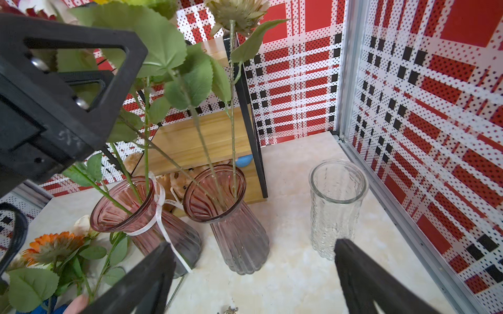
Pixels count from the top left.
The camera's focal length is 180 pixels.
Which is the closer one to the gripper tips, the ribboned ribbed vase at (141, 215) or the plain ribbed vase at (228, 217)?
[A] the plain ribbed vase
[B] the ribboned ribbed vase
A
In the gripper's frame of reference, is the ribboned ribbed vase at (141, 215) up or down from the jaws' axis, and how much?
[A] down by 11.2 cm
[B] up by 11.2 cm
A
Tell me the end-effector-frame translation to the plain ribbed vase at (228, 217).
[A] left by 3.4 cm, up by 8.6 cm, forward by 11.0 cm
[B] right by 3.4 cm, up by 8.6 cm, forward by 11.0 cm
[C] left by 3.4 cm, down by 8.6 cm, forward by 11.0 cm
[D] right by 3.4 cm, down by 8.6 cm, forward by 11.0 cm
C
